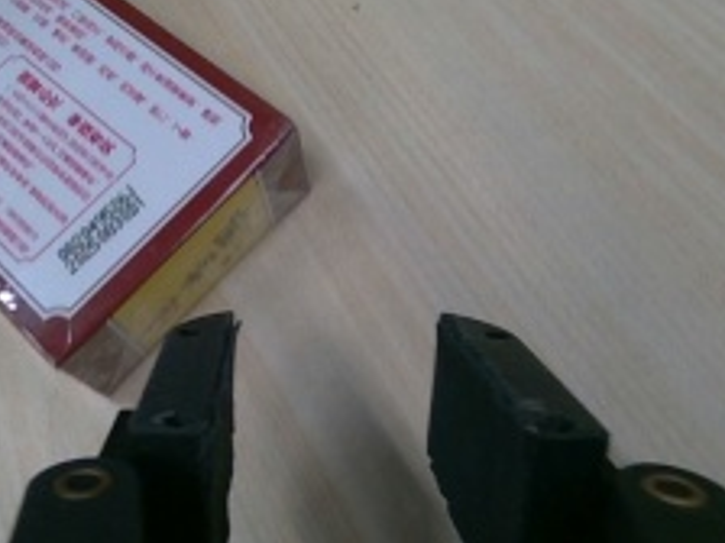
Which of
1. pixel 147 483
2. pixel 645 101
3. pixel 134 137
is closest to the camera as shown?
pixel 147 483

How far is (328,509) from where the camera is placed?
0.395ft

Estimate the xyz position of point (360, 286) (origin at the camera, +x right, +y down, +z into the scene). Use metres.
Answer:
(-0.001, 0.003, 0.136)

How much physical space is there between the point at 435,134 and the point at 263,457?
0.073 metres

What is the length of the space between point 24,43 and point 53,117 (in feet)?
0.065

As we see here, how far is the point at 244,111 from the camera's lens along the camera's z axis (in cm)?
12.4

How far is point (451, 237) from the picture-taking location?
0.458 ft

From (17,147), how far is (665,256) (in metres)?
0.120

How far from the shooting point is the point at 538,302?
0.439 ft

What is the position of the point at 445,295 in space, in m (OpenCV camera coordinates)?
(0.015, 0.005, 0.135)

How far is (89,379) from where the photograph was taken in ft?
0.387

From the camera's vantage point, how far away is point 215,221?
0.395 feet

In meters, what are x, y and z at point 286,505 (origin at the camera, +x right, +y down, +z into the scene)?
(-0.013, 0.041, 0.121)

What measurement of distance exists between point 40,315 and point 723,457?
115 mm

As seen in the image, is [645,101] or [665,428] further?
[645,101]

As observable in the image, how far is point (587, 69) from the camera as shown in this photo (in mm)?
153

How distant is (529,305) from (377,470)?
0.134 feet

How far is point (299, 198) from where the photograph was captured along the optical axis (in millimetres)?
142

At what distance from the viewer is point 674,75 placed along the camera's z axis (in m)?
0.151

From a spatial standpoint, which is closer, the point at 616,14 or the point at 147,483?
the point at 147,483

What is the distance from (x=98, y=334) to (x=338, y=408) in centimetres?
4.5

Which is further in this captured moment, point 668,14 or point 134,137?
point 668,14

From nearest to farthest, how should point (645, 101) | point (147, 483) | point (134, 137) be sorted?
point (147, 483)
point (134, 137)
point (645, 101)
